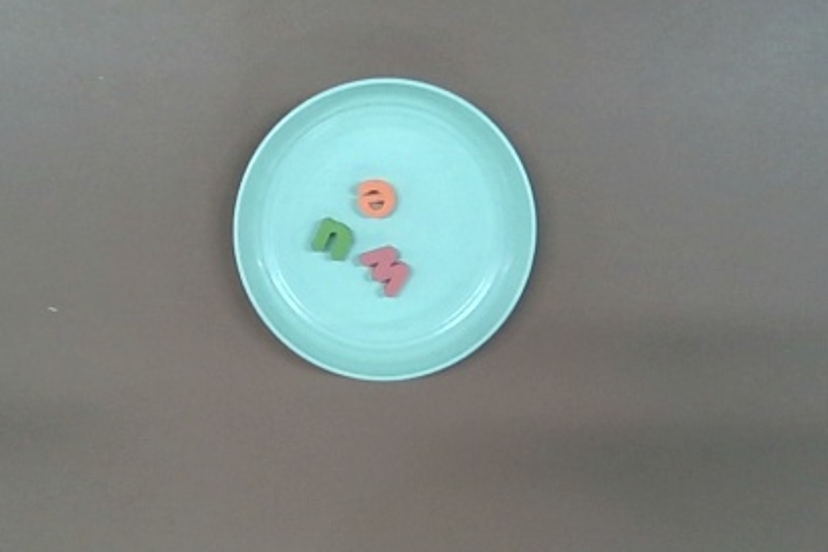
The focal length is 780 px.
- How wide must the gripper open to fit around the blue plate?
a) 19.8 cm
b) 6.4 cm
c) 3.6 cm
d) 11.3 cm
- a)
- depth from camera for the blue plate
a) 53.0 cm
b) 105.6 cm
c) 210.2 cm
- a)
